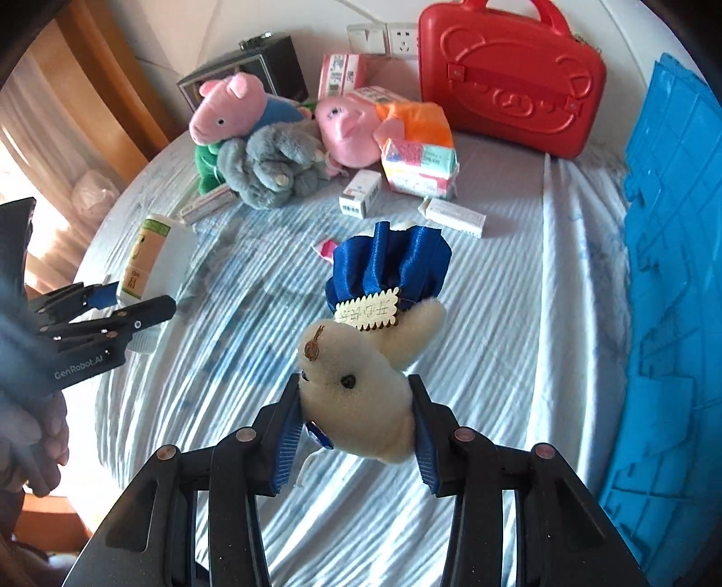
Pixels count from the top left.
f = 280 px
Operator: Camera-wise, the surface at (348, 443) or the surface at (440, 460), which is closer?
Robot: surface at (440, 460)
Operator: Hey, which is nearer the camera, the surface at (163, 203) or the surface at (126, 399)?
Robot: surface at (126, 399)
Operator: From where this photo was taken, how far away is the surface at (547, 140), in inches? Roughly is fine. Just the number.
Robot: 12
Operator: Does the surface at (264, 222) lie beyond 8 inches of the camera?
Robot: Yes.
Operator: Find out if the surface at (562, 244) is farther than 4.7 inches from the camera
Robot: Yes.
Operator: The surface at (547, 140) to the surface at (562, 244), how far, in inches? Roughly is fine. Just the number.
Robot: 8
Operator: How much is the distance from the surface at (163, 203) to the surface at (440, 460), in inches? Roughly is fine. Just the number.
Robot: 25
